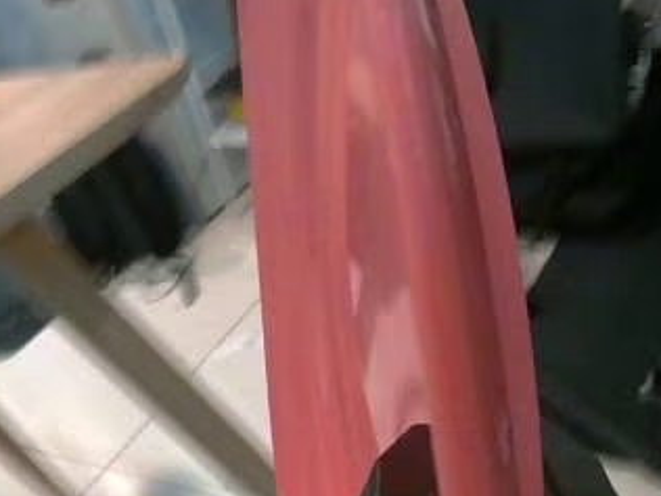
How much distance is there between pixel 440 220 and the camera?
0.066 metres

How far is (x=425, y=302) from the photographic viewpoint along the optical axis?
6.7 centimetres

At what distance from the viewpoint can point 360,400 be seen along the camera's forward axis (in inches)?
5.98

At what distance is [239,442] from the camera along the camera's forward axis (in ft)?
2.388

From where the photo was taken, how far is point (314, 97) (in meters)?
0.153

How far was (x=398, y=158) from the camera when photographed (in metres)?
0.068

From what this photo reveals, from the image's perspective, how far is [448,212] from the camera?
0.066 m

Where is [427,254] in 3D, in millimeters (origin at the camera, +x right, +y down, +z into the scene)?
(8, 1, 66)

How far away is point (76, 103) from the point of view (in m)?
0.595

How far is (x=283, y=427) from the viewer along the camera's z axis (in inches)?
7.66

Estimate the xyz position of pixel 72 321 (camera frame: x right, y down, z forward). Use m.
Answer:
(-0.190, 0.055, 0.637)
